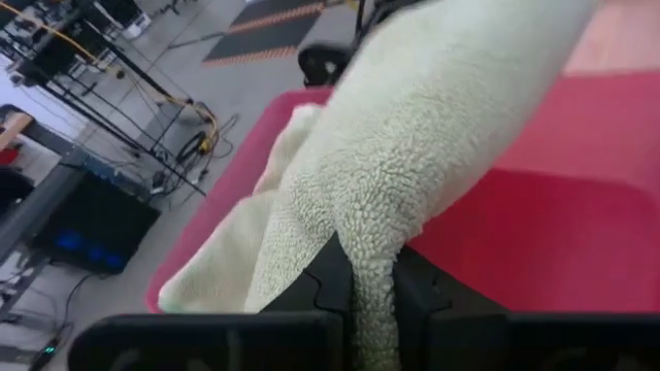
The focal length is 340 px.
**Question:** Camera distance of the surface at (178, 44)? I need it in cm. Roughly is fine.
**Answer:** 405 centimetres from the camera.

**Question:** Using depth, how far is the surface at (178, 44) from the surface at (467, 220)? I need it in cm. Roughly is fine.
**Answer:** Close to 468 centimetres.

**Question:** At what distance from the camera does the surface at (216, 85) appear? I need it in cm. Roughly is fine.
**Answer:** Estimated at 286 centimetres.

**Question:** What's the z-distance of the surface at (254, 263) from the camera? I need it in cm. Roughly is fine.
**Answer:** That's 22 centimetres.

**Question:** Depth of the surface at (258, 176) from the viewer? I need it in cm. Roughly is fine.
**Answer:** Estimated at 27 centimetres.

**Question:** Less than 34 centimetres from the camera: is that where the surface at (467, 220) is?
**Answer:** Yep.

